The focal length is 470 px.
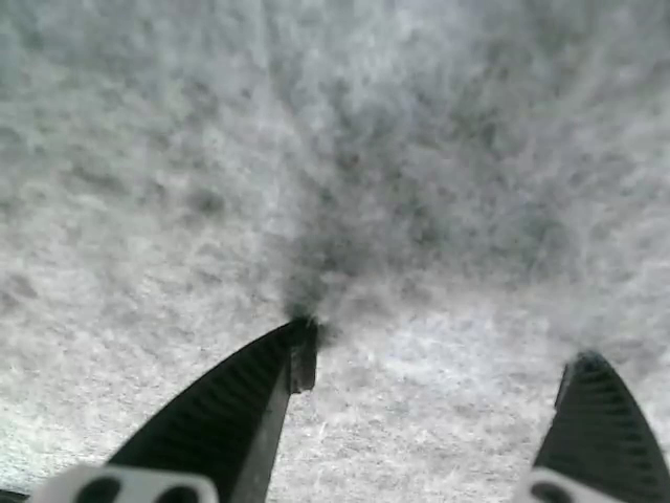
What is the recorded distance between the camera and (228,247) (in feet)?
0.30

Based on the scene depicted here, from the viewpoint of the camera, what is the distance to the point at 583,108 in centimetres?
6.3

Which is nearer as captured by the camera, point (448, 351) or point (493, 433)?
point (448, 351)

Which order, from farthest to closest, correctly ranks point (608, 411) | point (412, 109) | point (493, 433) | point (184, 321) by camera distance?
point (493, 433) → point (184, 321) → point (608, 411) → point (412, 109)

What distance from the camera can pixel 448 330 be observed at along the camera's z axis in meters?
0.10

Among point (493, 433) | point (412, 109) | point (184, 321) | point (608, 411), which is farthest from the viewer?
point (493, 433)

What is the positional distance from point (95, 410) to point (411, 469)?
106 millimetres

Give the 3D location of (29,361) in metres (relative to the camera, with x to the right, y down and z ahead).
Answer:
(-0.089, 0.031, 0.134)

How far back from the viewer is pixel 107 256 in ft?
0.32

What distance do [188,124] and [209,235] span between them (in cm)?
2.4

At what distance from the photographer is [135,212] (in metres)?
0.09

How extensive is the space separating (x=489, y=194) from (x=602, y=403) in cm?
4.9

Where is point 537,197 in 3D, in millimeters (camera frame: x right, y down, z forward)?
(30, -9, 74)

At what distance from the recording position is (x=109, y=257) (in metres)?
0.10

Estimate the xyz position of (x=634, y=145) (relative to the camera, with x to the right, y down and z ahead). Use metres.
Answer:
(0.040, -0.015, 0.066)

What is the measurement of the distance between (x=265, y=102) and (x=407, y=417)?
99 millimetres

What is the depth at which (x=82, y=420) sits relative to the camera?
161mm

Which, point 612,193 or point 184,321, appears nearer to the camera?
point 612,193

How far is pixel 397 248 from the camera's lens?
8.6 centimetres

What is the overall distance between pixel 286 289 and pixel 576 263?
0.06 metres

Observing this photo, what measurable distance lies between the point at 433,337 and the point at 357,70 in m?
0.06

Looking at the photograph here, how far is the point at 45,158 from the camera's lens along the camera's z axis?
0.263 feet

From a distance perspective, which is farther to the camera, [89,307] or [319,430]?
[319,430]
